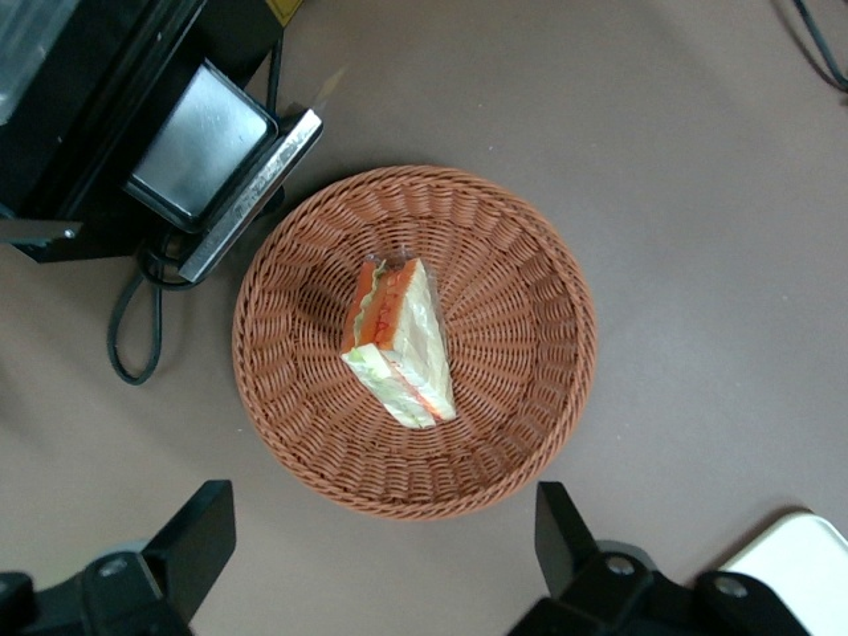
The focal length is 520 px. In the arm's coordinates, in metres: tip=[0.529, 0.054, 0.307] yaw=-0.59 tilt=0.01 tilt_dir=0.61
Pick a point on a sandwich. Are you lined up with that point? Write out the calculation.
Sandwich: at (398, 345)
Where the gripper would land: (406, 362)
Gap right in the picture: about -0.005 m
Gap up in the picture: about 0.013 m
Picture right, in the arm's axes = (cos(yaw), sin(yaw)) = (cos(-0.59), sin(-0.59)) = (0.831, -0.556)
Picture up, in the arm's axes = (-sin(yaw), cos(yaw)) = (0.556, 0.831)
Move = gap right * picture right + gap up * picture up = -0.005 * (0.831, -0.556) + 0.013 * (0.556, 0.831) = (0.003, 0.014) m
New position = tip + move = (0.529, 0.054) + (0.003, 0.014) = (0.532, 0.068) m
Distance to move = sqrt(0.003^2 + 0.014^2) = 0.014 m
Lined up (within 0.02 m)? 0.014 < 0.02, so yes
